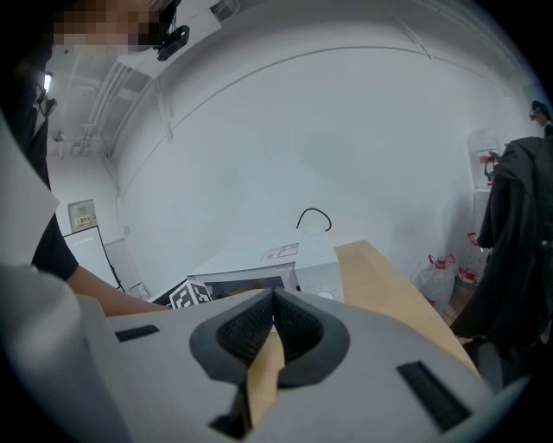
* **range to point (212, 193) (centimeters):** 86.7
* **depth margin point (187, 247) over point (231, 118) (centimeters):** 31.5
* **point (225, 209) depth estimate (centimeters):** 87.4
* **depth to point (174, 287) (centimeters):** 28.6
